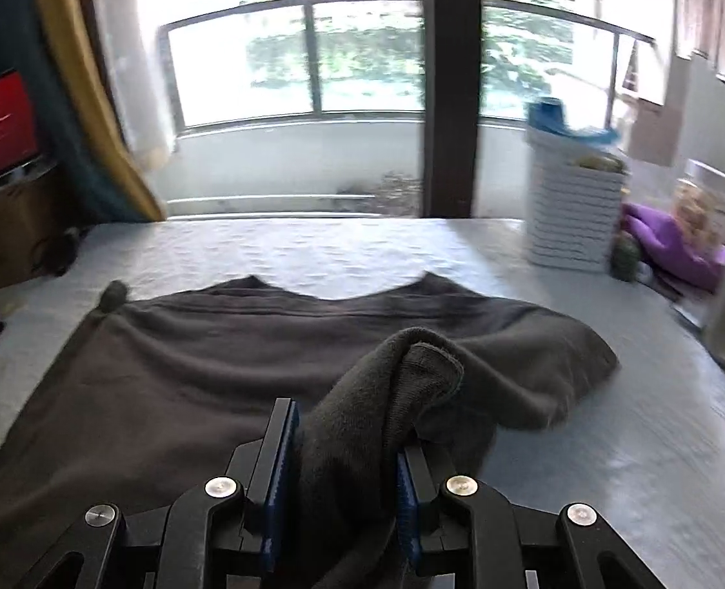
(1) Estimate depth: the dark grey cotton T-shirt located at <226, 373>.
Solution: about 28.5 cm
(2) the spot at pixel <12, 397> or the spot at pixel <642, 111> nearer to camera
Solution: the spot at pixel <12, 397>
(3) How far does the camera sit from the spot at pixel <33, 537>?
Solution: about 15.0 cm
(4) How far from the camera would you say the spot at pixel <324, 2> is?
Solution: about 145.1 cm
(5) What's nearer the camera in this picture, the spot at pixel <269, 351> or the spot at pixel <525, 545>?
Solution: the spot at pixel <525, 545>
